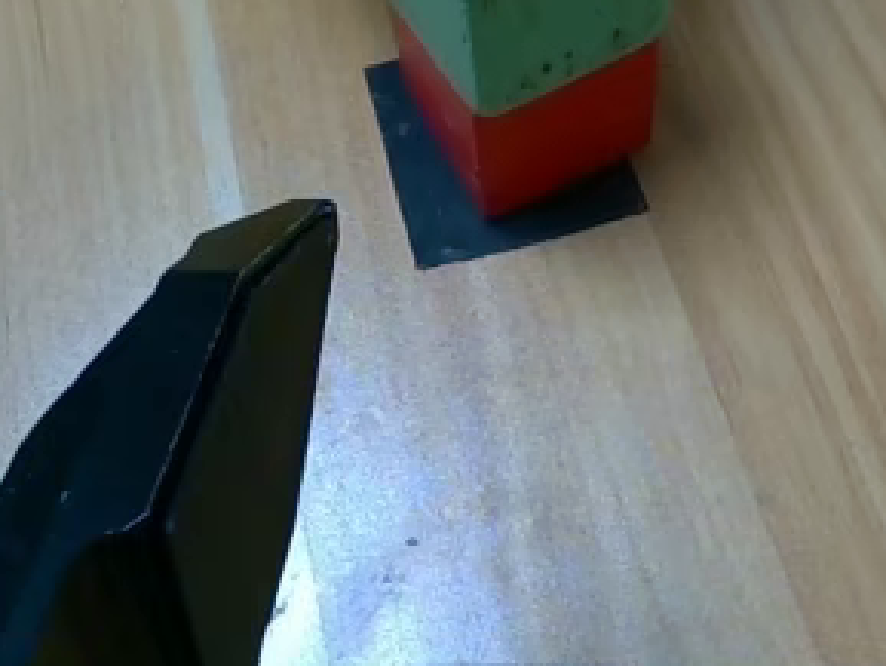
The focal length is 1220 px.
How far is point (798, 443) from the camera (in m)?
0.22
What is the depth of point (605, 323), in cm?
23.8
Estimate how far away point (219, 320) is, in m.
0.10
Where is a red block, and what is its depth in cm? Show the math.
Pixel: (528, 151)
Edges: (422, 112), (647, 139)
Apparent size = √((647 - 422)² + (139 - 112)²) = 227 px
True size ≈ 4.7 cm
Distance = focal length · true size / apparent size = 1220 · 4.7 / 227 = 25.3 cm
